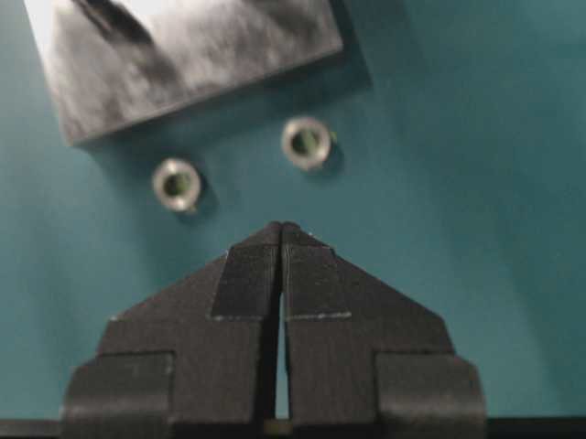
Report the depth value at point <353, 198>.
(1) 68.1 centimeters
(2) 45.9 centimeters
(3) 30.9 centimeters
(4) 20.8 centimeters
3
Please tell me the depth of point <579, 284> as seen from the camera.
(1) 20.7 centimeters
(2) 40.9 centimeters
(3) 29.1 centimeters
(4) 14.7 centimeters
3
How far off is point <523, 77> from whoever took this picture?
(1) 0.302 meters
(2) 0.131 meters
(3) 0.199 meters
1
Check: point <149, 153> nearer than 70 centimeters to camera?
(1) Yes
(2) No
1
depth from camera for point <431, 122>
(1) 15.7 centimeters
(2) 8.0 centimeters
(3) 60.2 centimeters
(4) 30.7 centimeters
4
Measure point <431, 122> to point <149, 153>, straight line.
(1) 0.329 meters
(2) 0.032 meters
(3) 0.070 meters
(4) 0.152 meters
4
